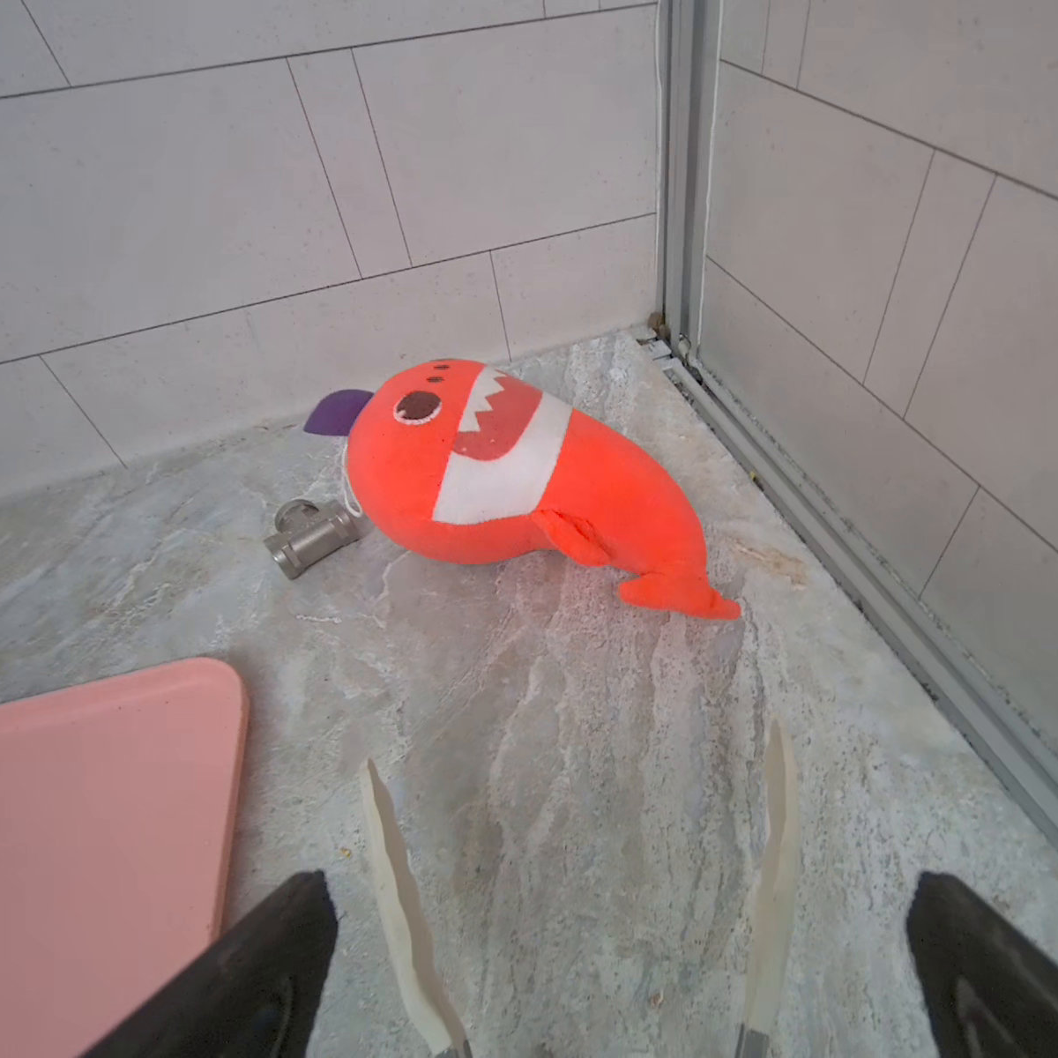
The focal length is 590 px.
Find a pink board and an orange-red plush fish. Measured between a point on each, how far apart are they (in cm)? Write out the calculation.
Pink board: at (14, 839), depth ~ 26.3 cm
Orange-red plush fish: at (484, 472), depth ~ 28.7 cm
Gap across the image ~ 25.5 cm
Depth gap = 28.7 - 26.3 = 2.4 cm
Distance = sqrt(gap across the image**2 + depth gap**2) = sqrt(25.5**2 + 2.4**2) = 25.6 cm
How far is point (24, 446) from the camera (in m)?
0.421
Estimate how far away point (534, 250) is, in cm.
47.1
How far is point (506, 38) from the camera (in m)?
0.381
